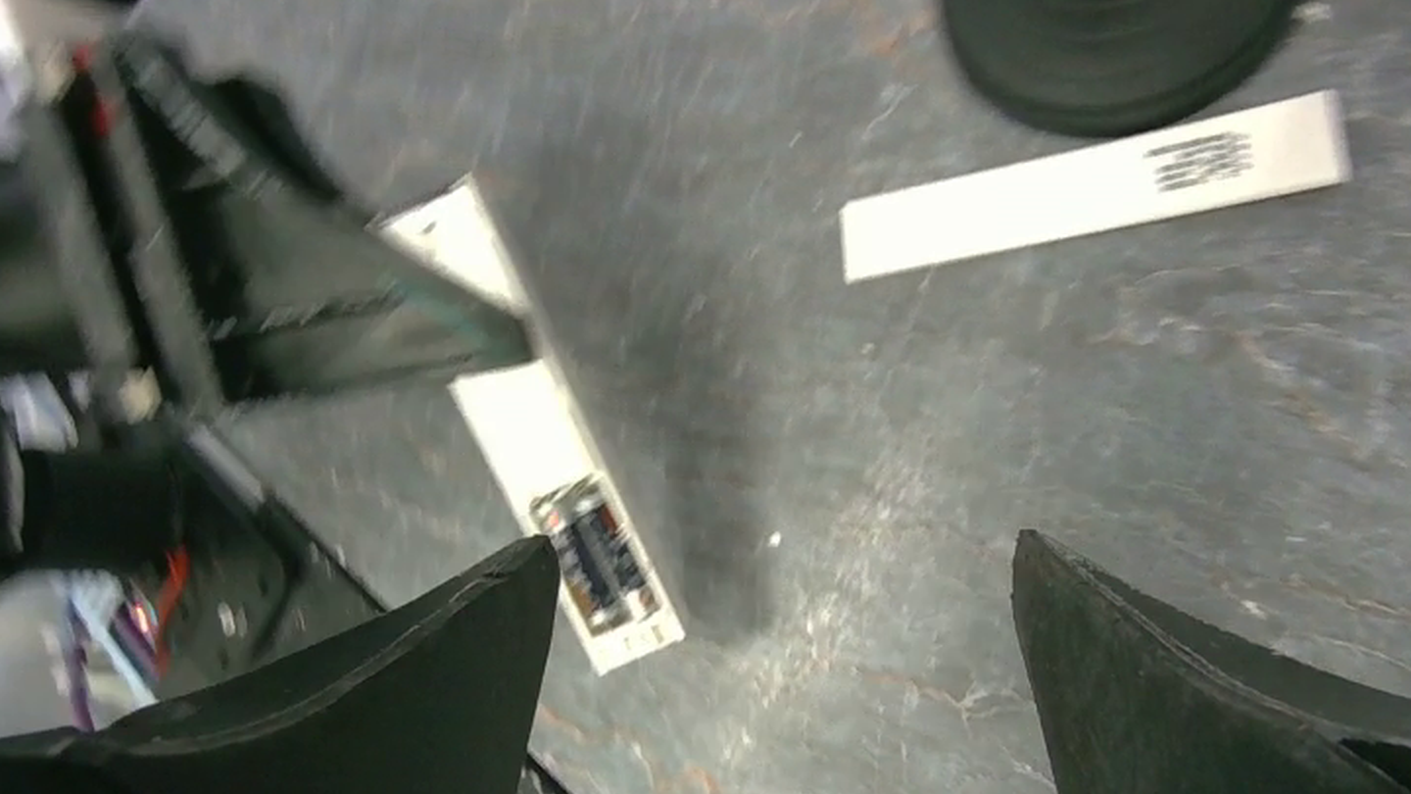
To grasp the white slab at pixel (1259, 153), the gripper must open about 3 cm.
